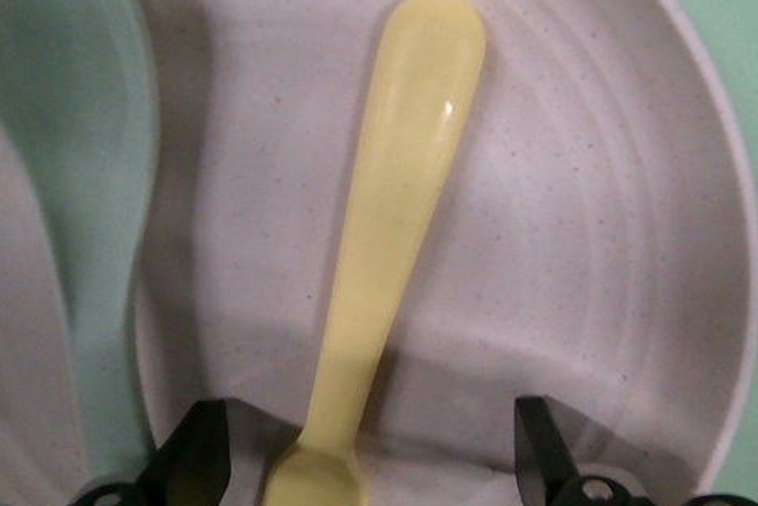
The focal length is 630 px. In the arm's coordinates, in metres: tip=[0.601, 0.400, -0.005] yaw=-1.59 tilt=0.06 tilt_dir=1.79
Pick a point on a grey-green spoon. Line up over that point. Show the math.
Grey-green spoon: pixel (62, 146)
Spot straight below the gripper: (371, 424)
Error right in the picture: about -0.062 m
Error up in the picture: about 0.075 m
Picture right, in the arm's axes = (cos(yaw), sin(yaw)) = (cos(-1.59), sin(-1.59)) = (-0.019, -1.000)
Picture up, in the arm's axes = (-sin(yaw), cos(yaw)) = (1.000, -0.019)
Move = error right * picture right + error up * picture up = -0.062 * (-0.019, -1.000) + 0.075 * (1.000, -0.019) = (0.076, 0.061) m
Target = tip + move = (0.601, 0.400) + (0.076, 0.061) = (0.677, 0.461) m
Length of the move = sqrt(0.076^2 + 0.061^2) = 0.097 m
Lined up to begin with (within 0.02 m)? 0.097 >= 0.02, so no
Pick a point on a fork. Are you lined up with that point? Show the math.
Fork: pixel (379, 275)
Spot straight below the gripper: (371, 424)
Error right in the picture: about 0.005 m
Error up in the picture: about 0.045 m
Picture right, in the arm's axes = (cos(yaw), sin(yaw)) = (cos(-1.59), sin(-1.59)) = (-0.019, -1.000)
Picture up, in the arm's axes = (-sin(yaw), cos(yaw)) = (1.000, -0.019)
Move = error right * picture right + error up * picture up = 0.005 * (-0.019, -1.000) + 0.045 * (1.000, -0.019) = (0.045, -0.006) m
Target = tip + move = (0.601, 0.400) + (0.045, -0.006) = (0.646, 0.394) m
Length of the move = sqrt(0.045^2 + (-0.006)^2) = 0.045 m
Lined up (within 0.02 m)? 0.045 >= 0.02, so no
